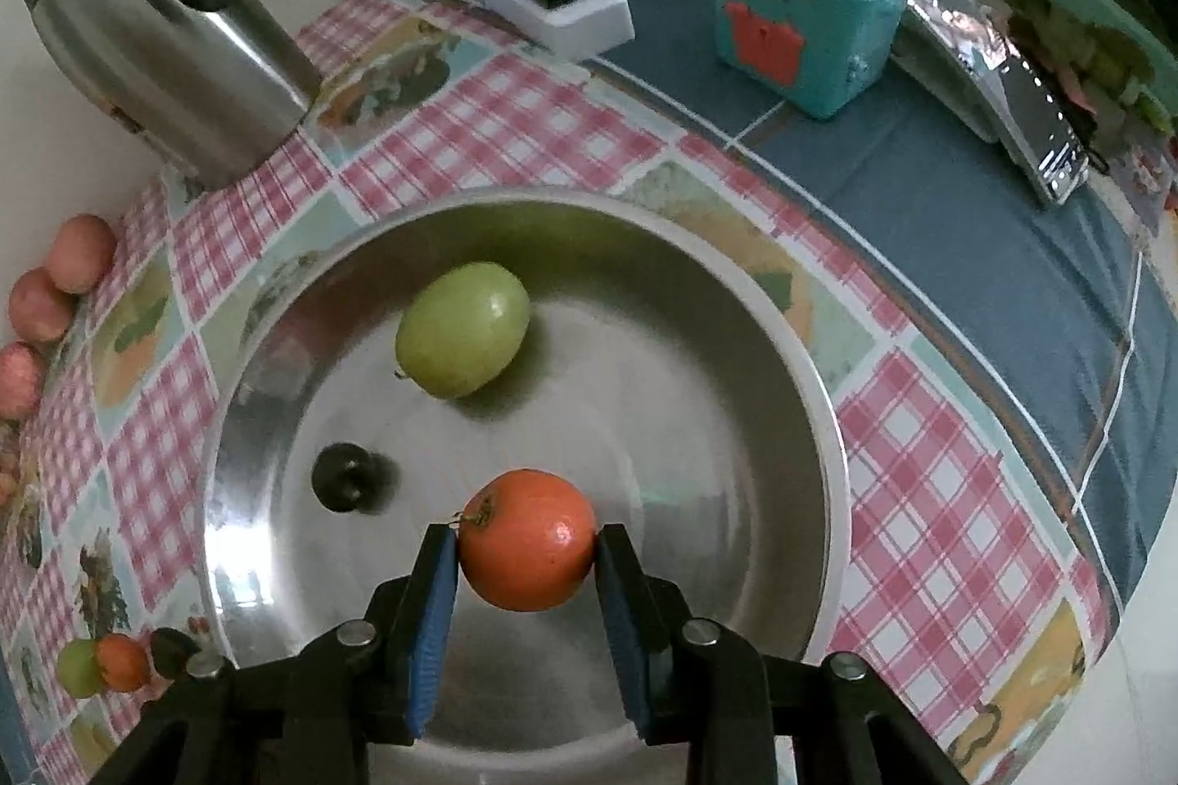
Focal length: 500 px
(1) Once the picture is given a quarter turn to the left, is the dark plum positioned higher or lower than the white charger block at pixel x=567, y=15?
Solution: lower
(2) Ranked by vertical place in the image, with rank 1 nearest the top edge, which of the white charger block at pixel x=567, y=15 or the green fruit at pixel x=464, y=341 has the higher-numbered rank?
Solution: the green fruit
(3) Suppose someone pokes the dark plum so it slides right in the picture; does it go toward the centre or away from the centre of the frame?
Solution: toward the centre
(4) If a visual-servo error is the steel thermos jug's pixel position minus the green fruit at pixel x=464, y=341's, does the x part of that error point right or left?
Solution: left
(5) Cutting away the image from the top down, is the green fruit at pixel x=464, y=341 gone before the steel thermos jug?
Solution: no
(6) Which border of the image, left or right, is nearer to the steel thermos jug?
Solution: left
